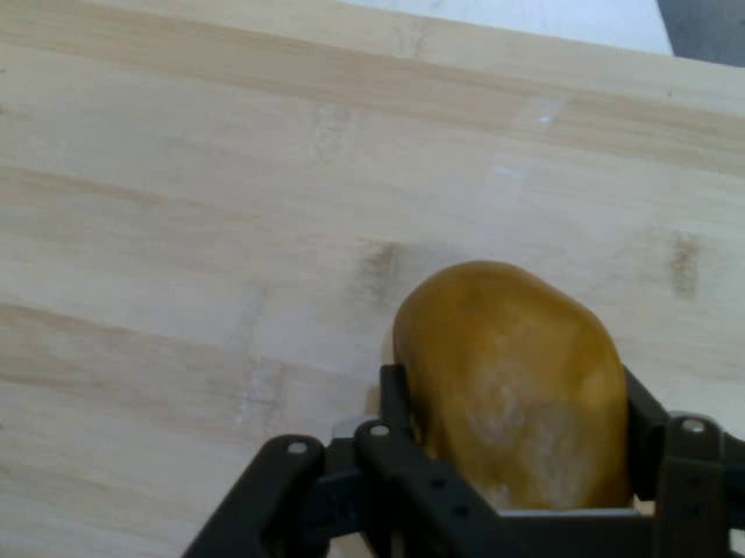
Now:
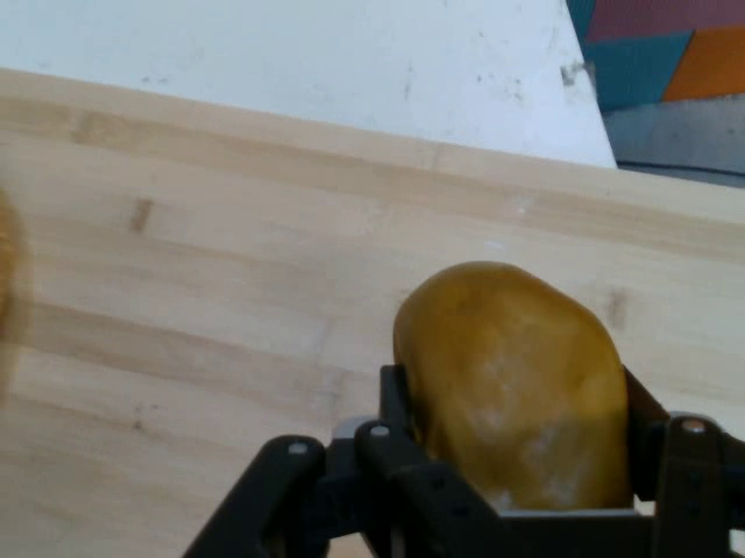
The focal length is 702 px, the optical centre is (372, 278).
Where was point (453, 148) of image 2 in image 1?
[444, 25]
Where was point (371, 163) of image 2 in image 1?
[324, 49]
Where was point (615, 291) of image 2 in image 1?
[682, 240]
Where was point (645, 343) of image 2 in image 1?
[727, 318]
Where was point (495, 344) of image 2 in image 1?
moved
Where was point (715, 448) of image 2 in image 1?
on the gripper
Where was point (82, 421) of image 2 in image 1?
out of view
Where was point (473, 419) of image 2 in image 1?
moved
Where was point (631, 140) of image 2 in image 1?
hidden
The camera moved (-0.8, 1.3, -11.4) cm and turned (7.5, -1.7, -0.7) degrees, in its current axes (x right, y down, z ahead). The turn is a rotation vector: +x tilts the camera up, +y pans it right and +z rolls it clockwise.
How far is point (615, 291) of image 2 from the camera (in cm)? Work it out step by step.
Match in image 1: (682, 240)
Lens distortion: small
Without the rotation = (682, 240) rotated by (-7.5, 1.7, 0.7) degrees = (708, 336)
Shift in x = 708 - 615 = 93 px
Pixels from centre = 708 - 372 = 336 px
Depth = (focal length * move right - pixels from centre * move ahead) / shift = (702 * (-0.8) - 336 * (-11.4)) / 93 = (-561.6 - (-3830.4)) / 93 = 3268.8 / 93 = 35.1 cm
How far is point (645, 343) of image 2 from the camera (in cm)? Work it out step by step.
Match in image 1: (727, 318)
Lens distortion: small
Without the rotation = (727, 318) rotated by (-7.5, 1.7, 0.7) degrees = (759, 417)
Shift in x = 759 - 645 = 114 px
Pixels from centre = 759 - 372 = 387 px
Depth = (focal length * move right - pixels from centre * move ahead) / shift = (702 * (-0.8) - 387 * (-11.4)) / 114 = (-561.6 - (-4411.8)) / 114 = 3850.2 / 114 = 33.8 cm
